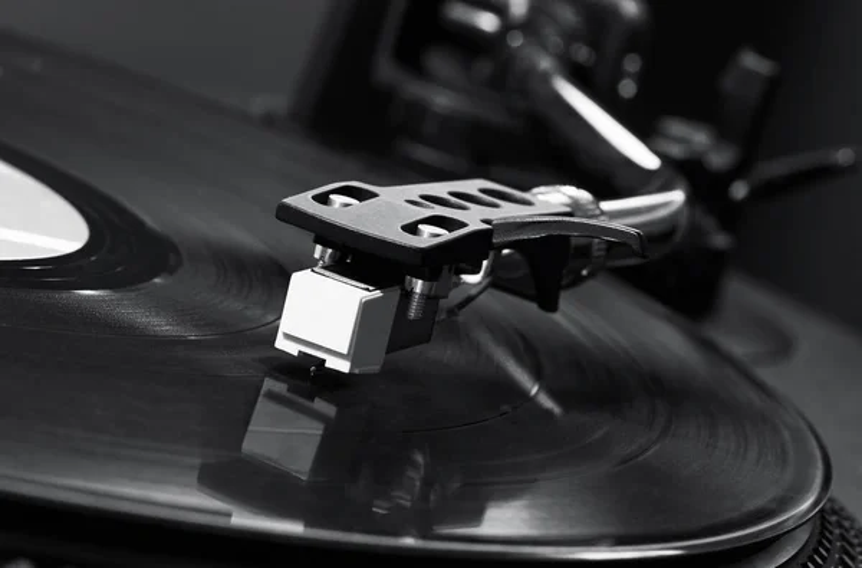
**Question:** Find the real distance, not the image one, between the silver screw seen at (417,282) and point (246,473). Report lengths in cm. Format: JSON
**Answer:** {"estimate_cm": 3.7}

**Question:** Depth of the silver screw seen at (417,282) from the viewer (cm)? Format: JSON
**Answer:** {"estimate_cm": 23.5}

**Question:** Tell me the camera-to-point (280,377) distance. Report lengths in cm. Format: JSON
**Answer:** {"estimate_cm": 23.7}

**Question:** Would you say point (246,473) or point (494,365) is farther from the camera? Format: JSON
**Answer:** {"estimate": "point (494,365)"}

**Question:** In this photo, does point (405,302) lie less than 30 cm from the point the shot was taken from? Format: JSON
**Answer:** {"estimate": true}

